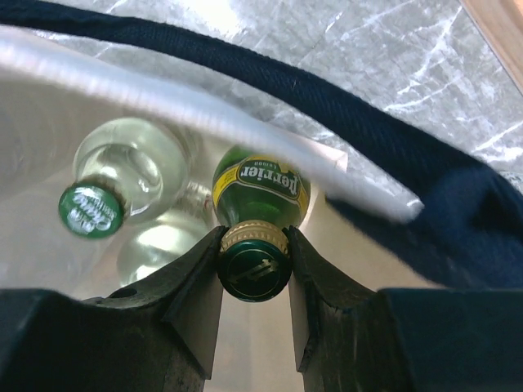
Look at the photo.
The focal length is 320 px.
From the camera's view, which side of the green Perrier bottle at (x=260, y=195) faces away from the beverage bottle at (x=131, y=165), right or left, so a sideways reach there won't hit the beverage bottle at (x=131, y=165)?
A) right
B) left
=> A
If the arm carries something sideways from the green Perrier bottle at (x=260, y=195) to the beverage bottle at (x=131, y=165), which direction does it move across the picture, right or left?
A) right
B) left
=> B
